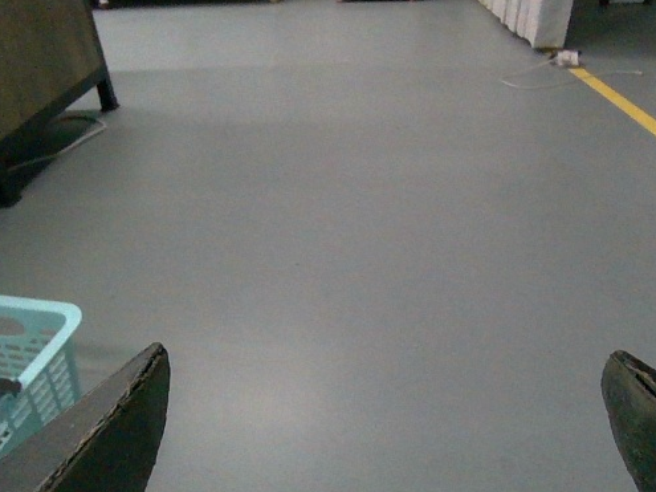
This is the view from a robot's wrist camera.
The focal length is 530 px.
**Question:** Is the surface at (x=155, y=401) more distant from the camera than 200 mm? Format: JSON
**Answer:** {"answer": false}

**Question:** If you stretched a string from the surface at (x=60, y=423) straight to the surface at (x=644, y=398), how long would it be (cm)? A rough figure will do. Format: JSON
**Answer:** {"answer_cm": 9}

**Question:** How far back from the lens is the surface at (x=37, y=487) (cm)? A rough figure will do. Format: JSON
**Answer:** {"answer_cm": 6}

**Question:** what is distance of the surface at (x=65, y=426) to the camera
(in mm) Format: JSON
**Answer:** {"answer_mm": 76}

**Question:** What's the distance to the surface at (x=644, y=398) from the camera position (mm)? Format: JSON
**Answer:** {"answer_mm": 85}

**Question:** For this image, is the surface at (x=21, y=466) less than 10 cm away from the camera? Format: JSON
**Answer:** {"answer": true}

